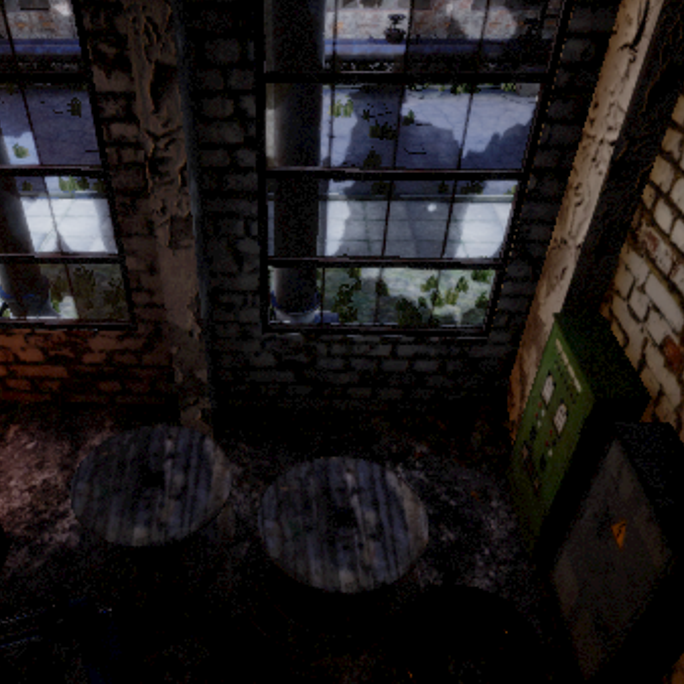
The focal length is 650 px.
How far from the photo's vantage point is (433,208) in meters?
15.9

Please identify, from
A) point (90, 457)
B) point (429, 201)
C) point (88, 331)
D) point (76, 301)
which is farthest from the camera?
point (429, 201)

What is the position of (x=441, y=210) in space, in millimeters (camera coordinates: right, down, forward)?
(2200, -2977, 15859)

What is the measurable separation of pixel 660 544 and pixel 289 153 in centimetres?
573

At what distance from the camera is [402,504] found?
6.14 meters

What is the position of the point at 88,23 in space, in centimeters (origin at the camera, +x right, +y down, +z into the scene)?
(-243, -298, 622)

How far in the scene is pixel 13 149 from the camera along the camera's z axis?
17.3 metres

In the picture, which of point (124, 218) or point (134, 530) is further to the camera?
point (124, 218)

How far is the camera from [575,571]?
20.7 ft

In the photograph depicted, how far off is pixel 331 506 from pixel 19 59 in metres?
22.7

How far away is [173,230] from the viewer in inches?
260

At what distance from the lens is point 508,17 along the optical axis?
24731mm

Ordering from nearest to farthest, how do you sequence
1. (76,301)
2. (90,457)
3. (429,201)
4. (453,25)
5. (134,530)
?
(134,530), (90,457), (76,301), (429,201), (453,25)

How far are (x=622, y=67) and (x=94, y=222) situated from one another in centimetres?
1166

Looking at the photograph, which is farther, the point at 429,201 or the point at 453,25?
the point at 453,25

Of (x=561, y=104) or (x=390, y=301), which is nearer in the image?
(x=561, y=104)

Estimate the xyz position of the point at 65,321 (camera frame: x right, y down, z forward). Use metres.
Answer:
(-3.65, -0.25, 8.22)

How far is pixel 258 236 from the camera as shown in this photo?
7603 millimetres

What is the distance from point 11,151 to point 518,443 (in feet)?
54.4

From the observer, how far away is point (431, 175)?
7.30 meters

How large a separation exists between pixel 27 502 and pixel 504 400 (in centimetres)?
631

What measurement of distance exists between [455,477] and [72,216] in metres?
11.1

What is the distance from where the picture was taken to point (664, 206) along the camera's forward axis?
625cm
